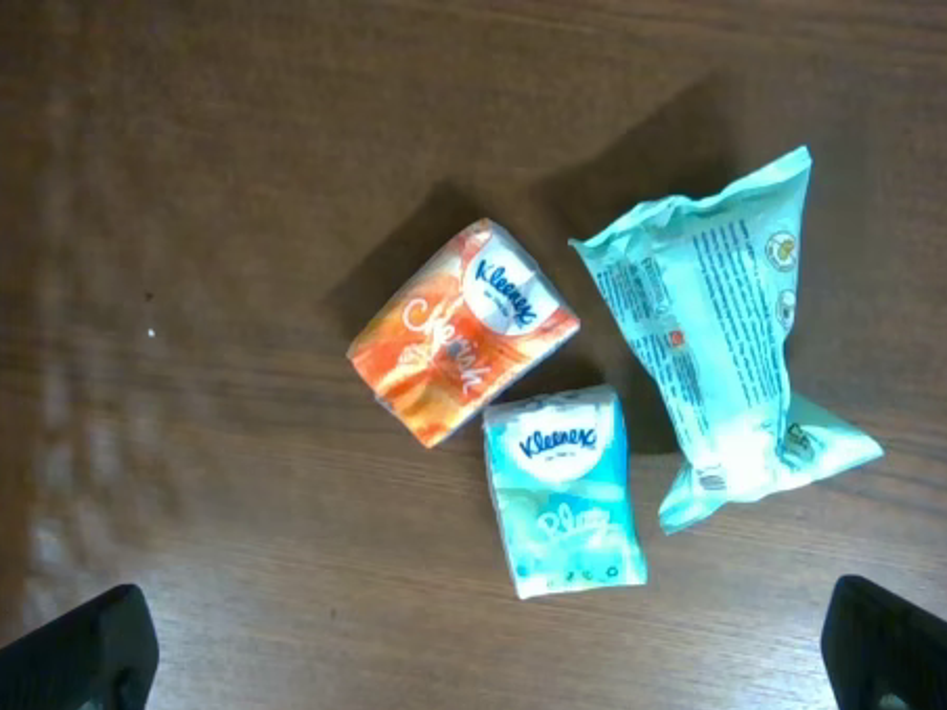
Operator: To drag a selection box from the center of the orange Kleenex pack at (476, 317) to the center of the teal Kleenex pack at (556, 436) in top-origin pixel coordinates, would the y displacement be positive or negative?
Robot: positive
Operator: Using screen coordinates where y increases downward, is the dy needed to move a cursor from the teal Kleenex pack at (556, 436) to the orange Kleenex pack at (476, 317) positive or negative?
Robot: negative
